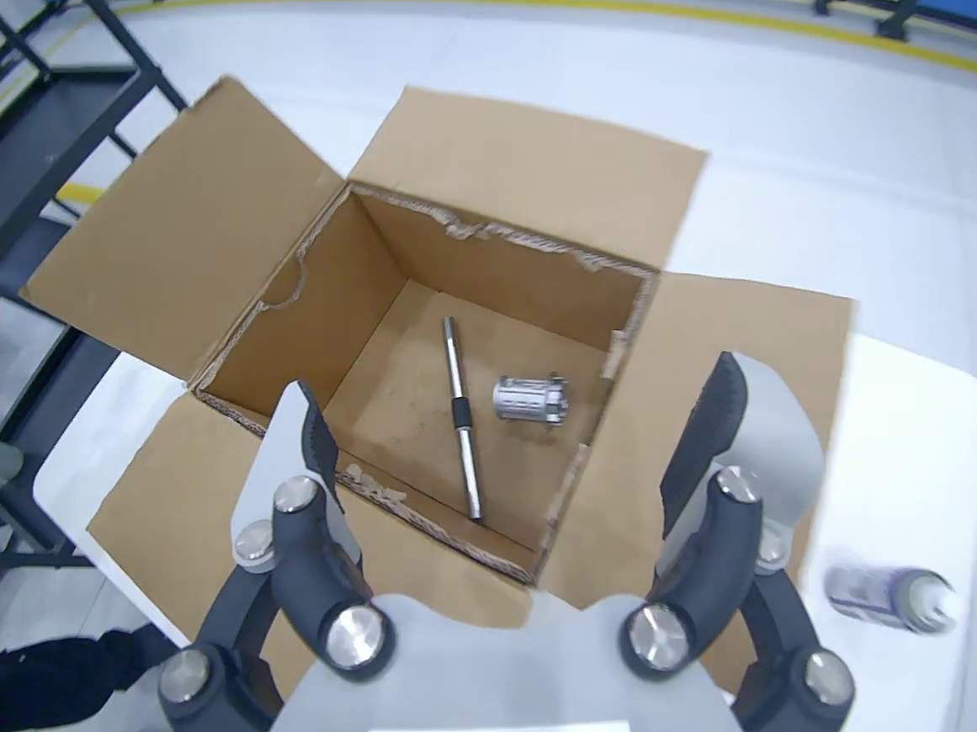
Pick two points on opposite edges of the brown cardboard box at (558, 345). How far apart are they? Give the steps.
Real size ≈ 49.9 cm
Edge pixels: (142, 359), (845, 336)
Size in the image = √((845 − 142)² + (359 − 336)²) = 703 px
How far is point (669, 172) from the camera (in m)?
0.338
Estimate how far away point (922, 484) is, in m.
0.363
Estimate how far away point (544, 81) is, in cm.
157.3
